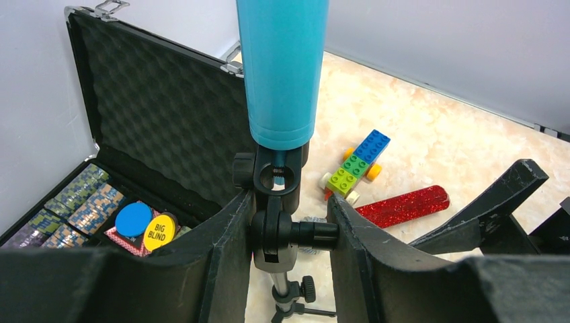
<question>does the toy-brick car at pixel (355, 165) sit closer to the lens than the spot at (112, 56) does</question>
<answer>No</answer>
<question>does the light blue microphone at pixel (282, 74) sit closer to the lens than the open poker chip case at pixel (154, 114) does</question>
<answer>Yes</answer>
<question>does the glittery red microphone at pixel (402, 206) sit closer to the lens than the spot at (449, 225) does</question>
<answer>No</answer>
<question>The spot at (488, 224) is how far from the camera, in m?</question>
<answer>0.24 metres from the camera.</answer>
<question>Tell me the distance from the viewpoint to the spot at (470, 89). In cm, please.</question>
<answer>About 62 centimetres.</answer>
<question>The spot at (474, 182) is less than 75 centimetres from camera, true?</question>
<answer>Yes</answer>
